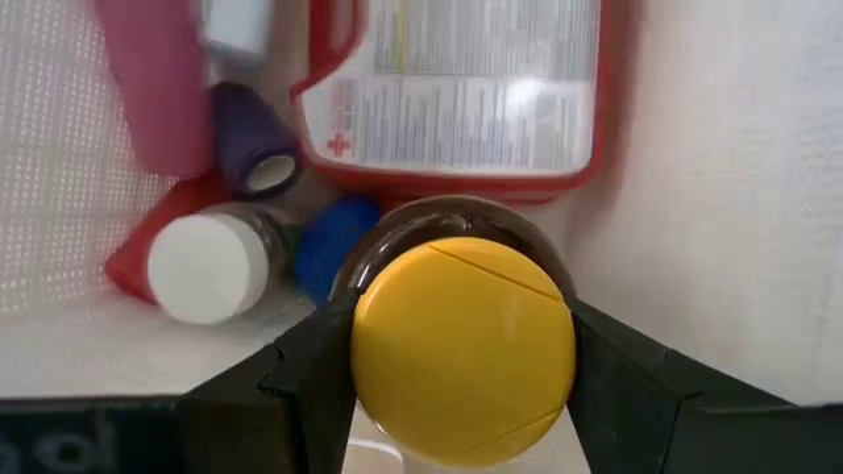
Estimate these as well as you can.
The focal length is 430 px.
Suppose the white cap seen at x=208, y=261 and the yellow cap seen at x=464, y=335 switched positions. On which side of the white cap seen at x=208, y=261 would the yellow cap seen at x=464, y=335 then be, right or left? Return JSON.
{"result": "left"}
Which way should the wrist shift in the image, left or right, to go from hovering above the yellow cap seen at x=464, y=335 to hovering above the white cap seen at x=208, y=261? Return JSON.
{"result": "left"}
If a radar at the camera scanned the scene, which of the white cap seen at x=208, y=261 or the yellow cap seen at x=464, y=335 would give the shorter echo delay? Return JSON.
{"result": "the yellow cap"}
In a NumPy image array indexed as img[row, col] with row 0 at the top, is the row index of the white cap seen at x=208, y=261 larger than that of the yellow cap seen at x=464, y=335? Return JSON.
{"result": "no"}
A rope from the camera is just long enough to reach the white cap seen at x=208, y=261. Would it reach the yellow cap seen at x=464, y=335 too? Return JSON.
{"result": "yes"}
